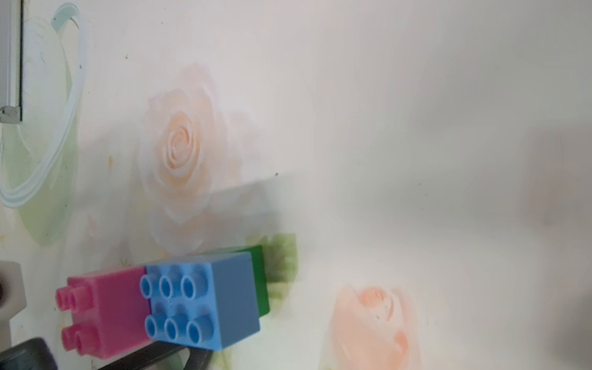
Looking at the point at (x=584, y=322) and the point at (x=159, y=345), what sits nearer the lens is the point at (x=584, y=322).
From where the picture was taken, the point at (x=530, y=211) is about 96mm away.
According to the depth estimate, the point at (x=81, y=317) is 179mm from the camera.
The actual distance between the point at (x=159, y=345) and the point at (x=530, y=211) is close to 215mm.
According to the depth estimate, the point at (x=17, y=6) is 397mm from the camera.
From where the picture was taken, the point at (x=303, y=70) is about 159mm away.
